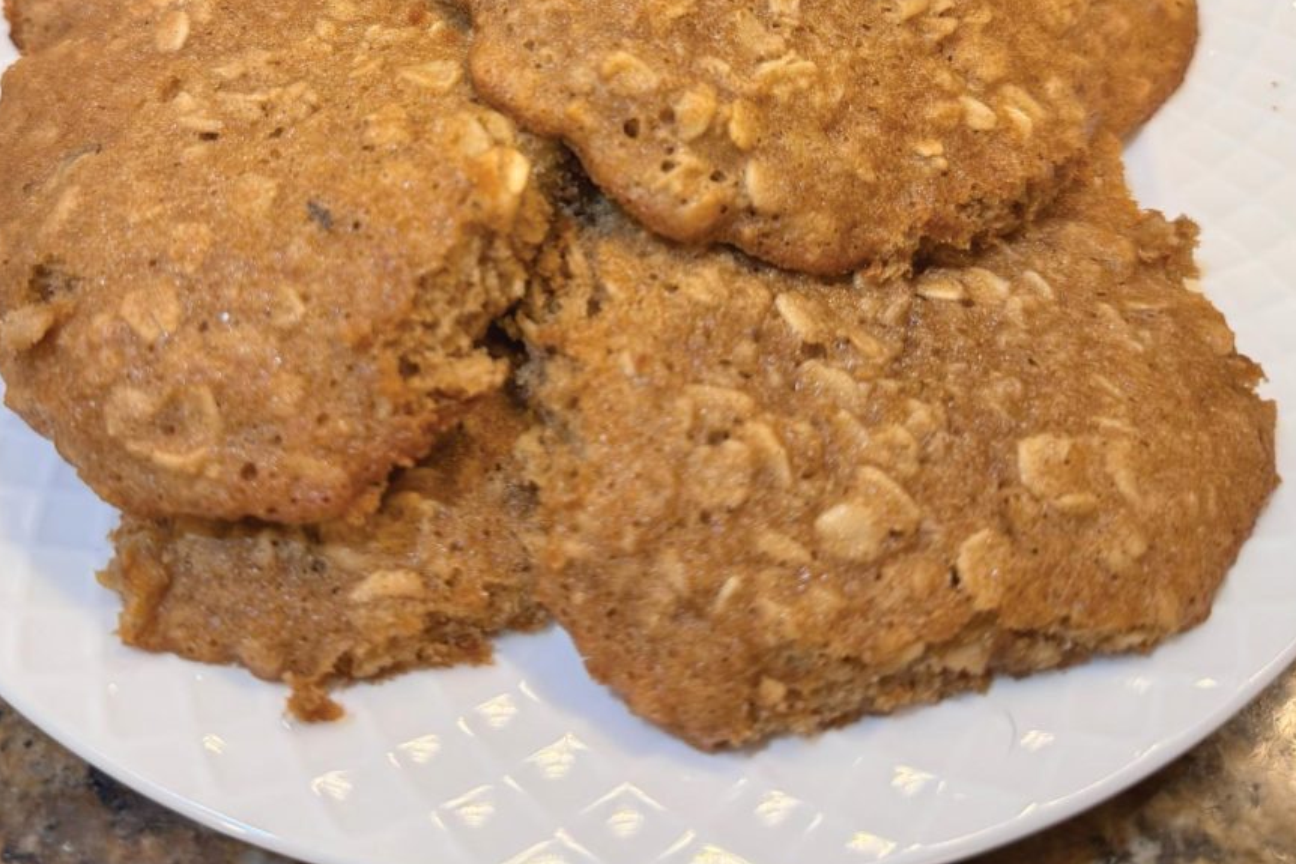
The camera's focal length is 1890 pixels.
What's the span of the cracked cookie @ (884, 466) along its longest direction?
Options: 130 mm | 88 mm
88 mm
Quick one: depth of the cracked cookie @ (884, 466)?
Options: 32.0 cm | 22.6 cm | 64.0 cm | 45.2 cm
22.6 cm
